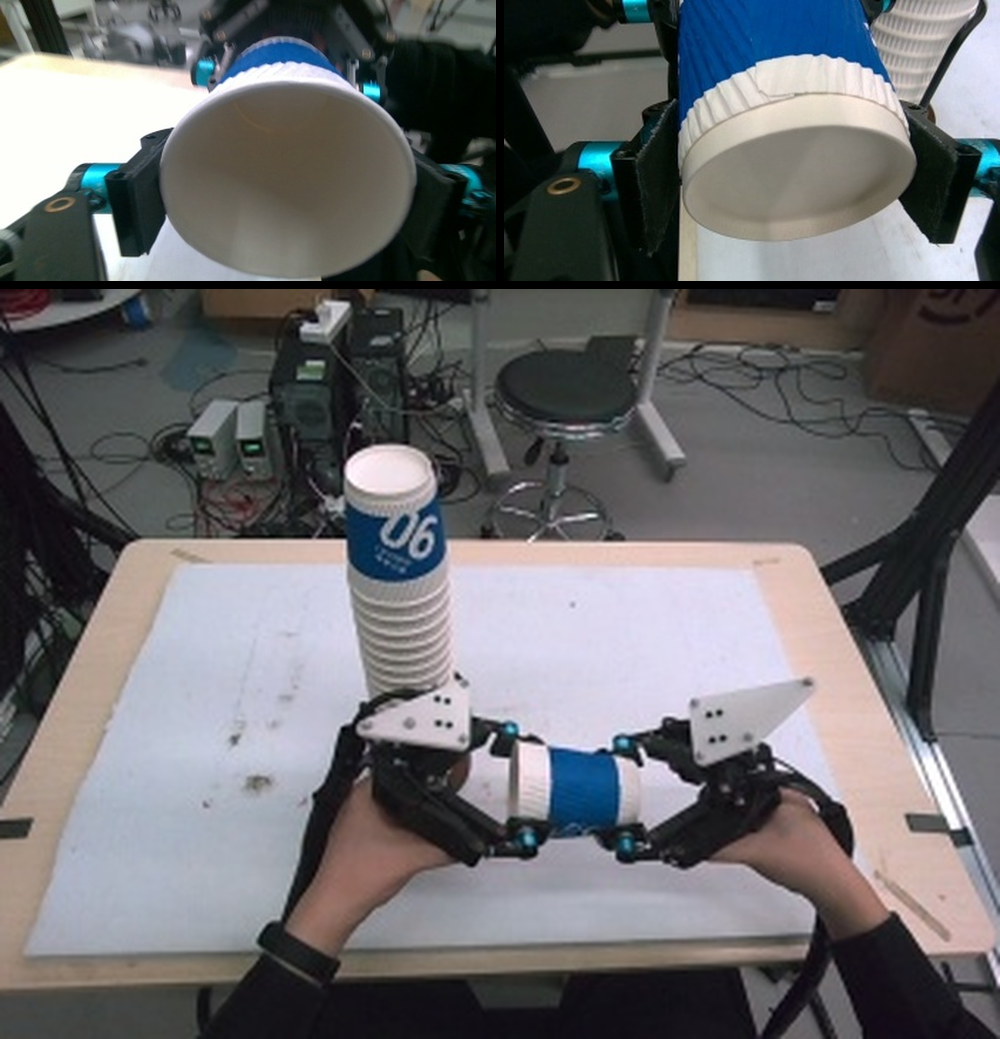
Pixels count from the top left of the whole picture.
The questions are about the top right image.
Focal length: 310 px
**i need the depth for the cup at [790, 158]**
Close to 7.3 cm.

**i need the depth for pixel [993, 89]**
Close to 34.4 cm.

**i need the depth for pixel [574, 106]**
Close to 133.1 cm.

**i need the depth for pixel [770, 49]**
Close to 7.4 cm.

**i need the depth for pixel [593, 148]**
Close to 8.8 cm.

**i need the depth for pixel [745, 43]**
Close to 7.7 cm.

